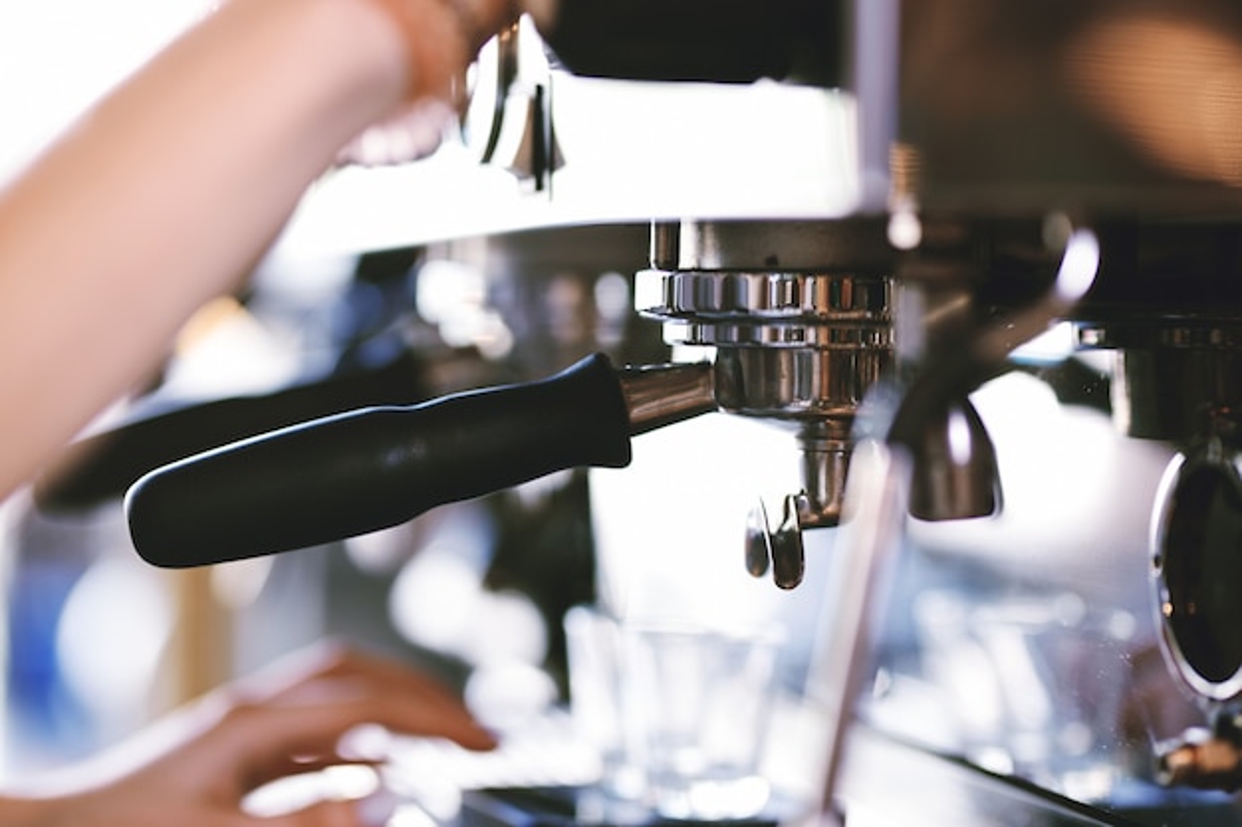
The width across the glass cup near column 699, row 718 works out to 2.9 inches.
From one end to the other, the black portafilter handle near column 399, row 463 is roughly 6.0 inches.
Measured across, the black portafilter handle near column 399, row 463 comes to 1.1 inches.
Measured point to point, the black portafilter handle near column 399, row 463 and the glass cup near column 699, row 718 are 13.9 inches apart.
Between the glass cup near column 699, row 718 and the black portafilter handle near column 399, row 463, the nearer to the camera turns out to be the black portafilter handle.
